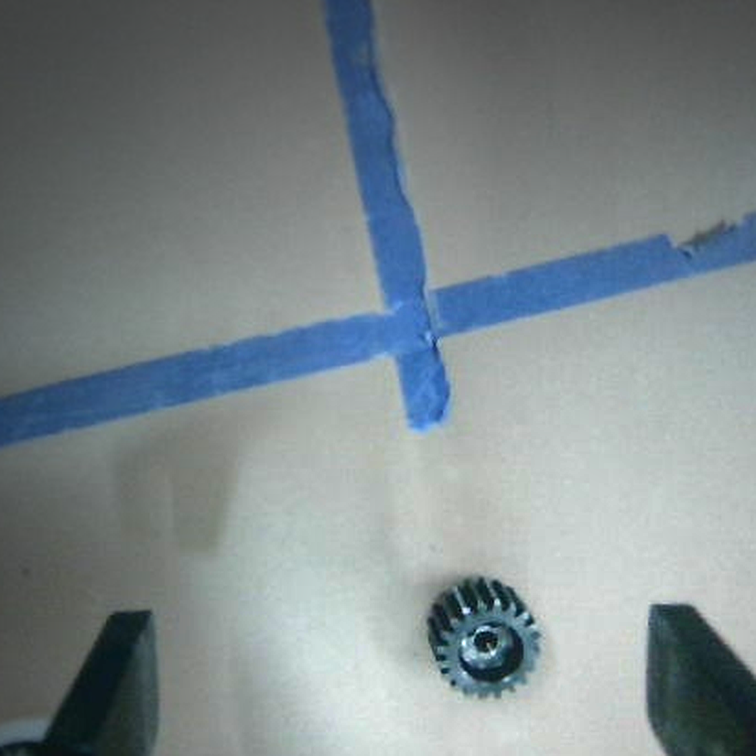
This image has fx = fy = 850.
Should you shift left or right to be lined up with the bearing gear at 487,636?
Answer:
right
